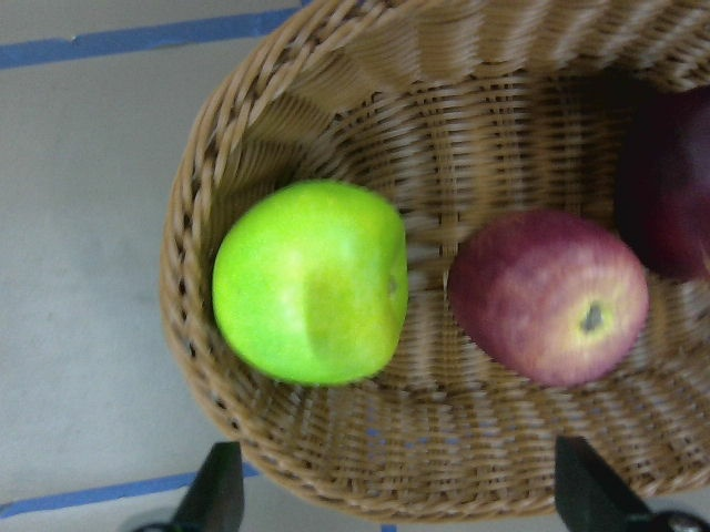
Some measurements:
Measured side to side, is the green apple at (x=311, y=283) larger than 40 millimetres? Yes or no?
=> yes
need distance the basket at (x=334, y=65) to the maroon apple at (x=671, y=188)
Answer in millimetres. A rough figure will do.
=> 143
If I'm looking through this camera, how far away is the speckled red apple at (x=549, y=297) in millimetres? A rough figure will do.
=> 205
